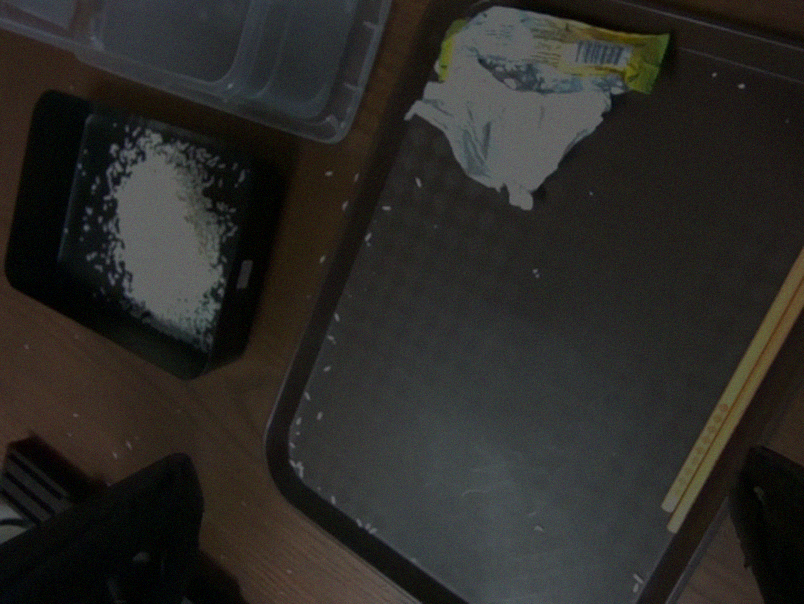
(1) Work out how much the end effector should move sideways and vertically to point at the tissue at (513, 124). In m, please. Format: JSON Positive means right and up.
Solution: {"right_m": 0.032, "up_m": 0.030}
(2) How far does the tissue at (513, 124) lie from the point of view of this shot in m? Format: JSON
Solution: {"value_m": 0.334}
